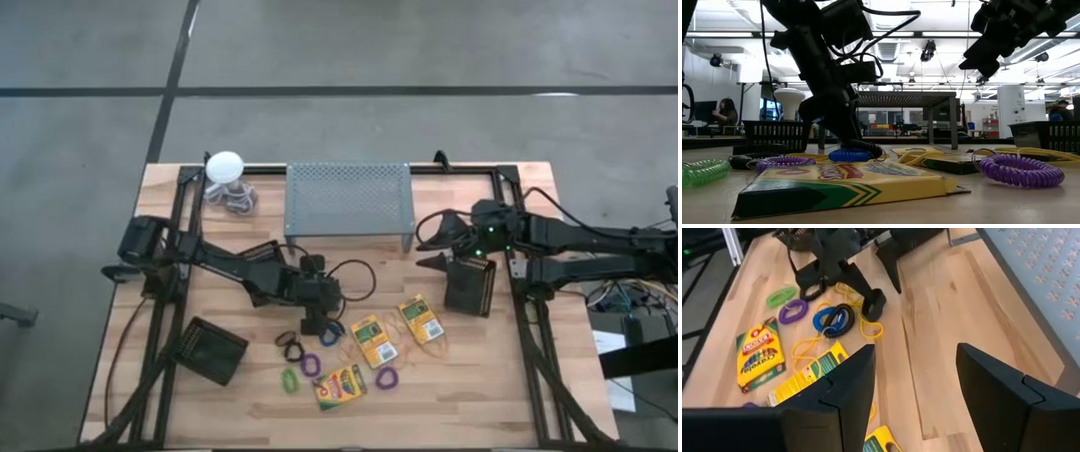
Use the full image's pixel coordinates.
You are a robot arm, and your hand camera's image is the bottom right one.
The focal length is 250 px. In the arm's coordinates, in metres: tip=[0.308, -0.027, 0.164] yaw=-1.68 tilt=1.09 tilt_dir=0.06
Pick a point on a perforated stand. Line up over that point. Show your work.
Perforated stand: pixel (1050, 264)
Going straight down, the gripper lands at: (963, 447)
Offset right in the picture ≈ 0.089 m
Offset up in the picture ≈ 0.084 m
Picture right, in the arm's axes = (cos(yaw), sin(yaw)) = (cos(-1.68), sin(-1.68)) = (-0.109, -0.994)
Picture up, in the arm's axes = (-sin(yaw), cos(yaw)) = (0.994, -0.109)
Move = offset right * picture right + offset up * picture up = 0.089 * (-0.109, -0.994) + 0.084 * (0.994, -0.109) = (0.074, -0.098) m
Goal = tip + move = (0.308, -0.027) + (0.074, -0.098) = (0.382, -0.125) m
Length of the move = sqrt(0.074^2 + (-0.098)^2) = 0.123 m
Lined up before moving (within 0.02 m)? 0.123 >= 0.02, so no
